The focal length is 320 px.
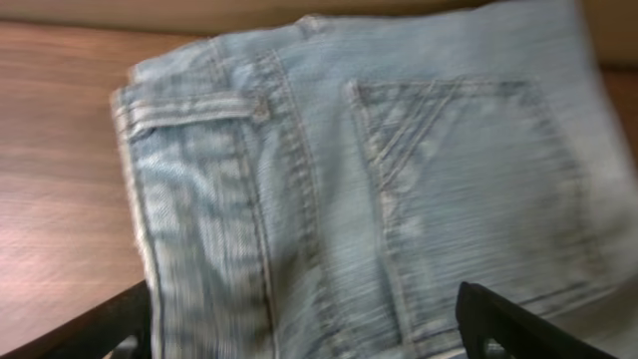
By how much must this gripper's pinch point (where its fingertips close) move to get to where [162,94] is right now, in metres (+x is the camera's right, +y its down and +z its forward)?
(-0.098, -0.089, 0.112)

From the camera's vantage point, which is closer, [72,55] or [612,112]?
[72,55]

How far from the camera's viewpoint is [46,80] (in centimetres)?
20.8

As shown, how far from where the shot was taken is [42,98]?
0.206 meters

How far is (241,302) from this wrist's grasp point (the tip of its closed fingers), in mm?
108

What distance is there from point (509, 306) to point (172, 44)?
0.797 feet

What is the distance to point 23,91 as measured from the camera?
205 mm

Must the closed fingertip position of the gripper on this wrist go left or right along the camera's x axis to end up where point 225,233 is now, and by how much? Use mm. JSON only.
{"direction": "left", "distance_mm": 53}

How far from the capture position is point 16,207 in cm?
19.4

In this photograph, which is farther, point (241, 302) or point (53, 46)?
point (53, 46)

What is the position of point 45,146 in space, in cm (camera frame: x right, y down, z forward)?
(-17.0, -2.0, 20.2)

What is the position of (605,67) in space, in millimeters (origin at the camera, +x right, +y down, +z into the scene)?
(256, -98, 284)

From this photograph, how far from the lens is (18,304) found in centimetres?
18.5

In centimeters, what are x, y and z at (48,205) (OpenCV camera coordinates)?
(-16.4, 1.7, 19.6)

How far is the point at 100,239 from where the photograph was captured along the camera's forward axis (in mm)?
198

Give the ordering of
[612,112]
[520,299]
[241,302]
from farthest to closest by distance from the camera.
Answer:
[612,112] → [520,299] → [241,302]

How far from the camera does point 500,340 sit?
0.247ft

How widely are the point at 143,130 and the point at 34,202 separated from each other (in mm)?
78

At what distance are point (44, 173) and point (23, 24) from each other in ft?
0.334

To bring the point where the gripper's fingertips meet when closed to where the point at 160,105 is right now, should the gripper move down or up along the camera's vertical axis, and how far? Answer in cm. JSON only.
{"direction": "up", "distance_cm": 8.1}

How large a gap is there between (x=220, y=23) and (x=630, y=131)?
34.8cm

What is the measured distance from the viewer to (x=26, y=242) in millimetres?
191

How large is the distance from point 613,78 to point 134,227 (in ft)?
1.324

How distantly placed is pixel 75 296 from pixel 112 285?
0.81 inches

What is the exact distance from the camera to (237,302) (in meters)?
0.187

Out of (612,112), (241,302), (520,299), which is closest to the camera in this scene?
(241,302)
